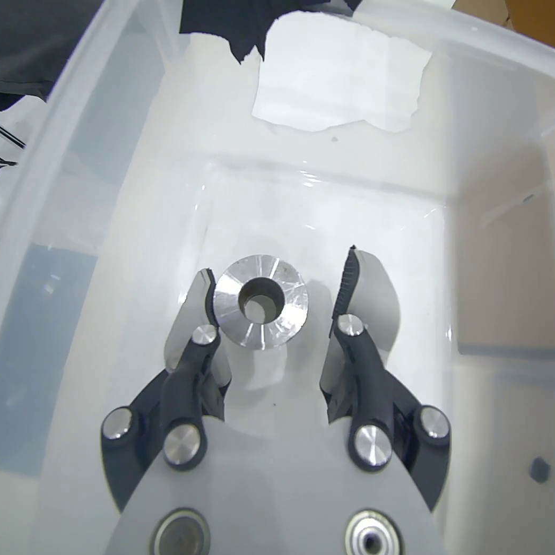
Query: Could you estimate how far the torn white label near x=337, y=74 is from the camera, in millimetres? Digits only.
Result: 108
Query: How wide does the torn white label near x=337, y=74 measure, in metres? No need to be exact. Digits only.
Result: 0.05
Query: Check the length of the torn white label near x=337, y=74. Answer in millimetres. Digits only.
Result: 71
